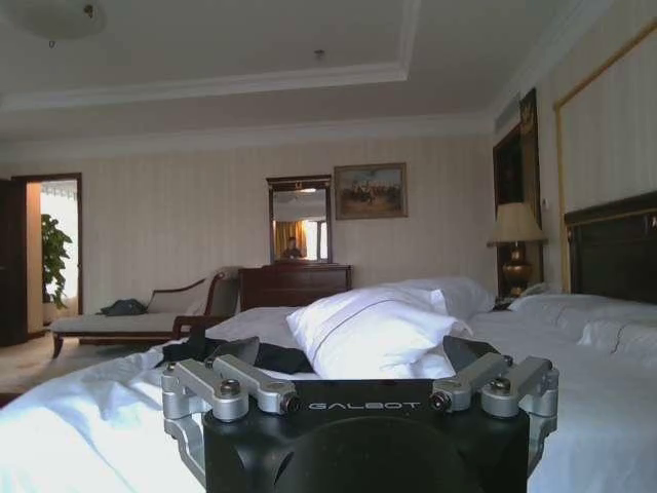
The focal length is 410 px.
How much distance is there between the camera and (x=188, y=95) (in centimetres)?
355.2

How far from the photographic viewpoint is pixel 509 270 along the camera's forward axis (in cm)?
297.2

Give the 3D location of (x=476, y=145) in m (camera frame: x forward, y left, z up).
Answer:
(4.212, -1.536, 1.102)

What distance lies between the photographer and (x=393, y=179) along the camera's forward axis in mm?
4290

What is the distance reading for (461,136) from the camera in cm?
423.2

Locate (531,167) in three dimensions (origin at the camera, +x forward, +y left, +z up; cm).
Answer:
(317.0, -158.7, 65.3)

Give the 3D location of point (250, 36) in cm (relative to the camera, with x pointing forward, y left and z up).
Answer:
(287.1, 56.2, 152.9)

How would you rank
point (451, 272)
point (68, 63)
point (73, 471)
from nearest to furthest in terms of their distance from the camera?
point (73, 471)
point (68, 63)
point (451, 272)

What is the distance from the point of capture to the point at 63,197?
192.74 inches

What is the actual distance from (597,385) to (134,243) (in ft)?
14.979

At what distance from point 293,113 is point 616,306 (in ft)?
10.699

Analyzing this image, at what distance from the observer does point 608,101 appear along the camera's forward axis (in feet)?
7.070

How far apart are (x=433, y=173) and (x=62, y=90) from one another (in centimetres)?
360.4

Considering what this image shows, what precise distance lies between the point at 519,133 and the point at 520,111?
21.3 centimetres

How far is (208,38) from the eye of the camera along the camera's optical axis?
2.880 meters

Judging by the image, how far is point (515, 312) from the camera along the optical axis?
2282 mm

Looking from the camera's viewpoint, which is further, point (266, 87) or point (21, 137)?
point (21, 137)

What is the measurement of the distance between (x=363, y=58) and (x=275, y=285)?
2.170 m

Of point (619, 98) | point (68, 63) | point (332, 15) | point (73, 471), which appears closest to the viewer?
point (73, 471)

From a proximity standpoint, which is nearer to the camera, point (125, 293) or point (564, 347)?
point (564, 347)

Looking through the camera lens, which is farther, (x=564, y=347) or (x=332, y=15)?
(x=332, y=15)

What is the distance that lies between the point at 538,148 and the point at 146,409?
3168mm

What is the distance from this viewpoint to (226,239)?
4.451 meters
